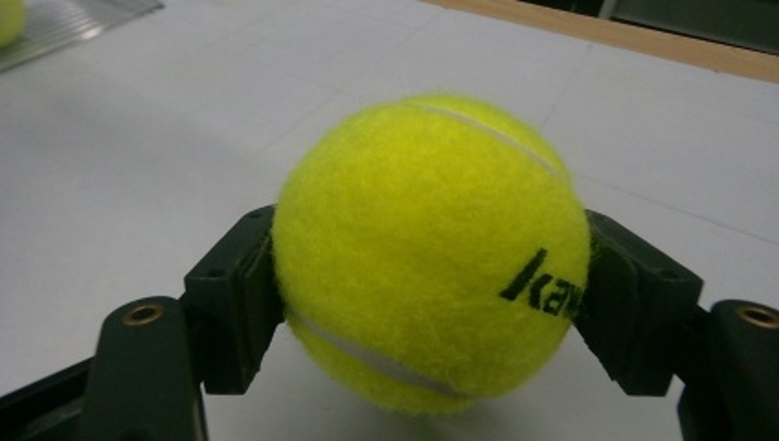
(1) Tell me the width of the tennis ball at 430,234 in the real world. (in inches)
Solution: 1.9 in wide.
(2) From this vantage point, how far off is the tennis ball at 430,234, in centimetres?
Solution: Roughly 5.0 cm.
